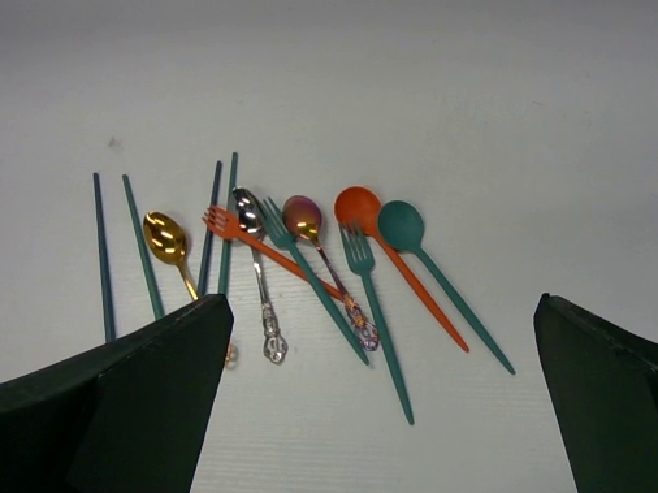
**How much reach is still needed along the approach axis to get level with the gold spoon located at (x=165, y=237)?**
221 millimetres

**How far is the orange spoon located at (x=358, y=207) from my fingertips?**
314 millimetres

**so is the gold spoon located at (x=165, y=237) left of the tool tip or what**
Yes

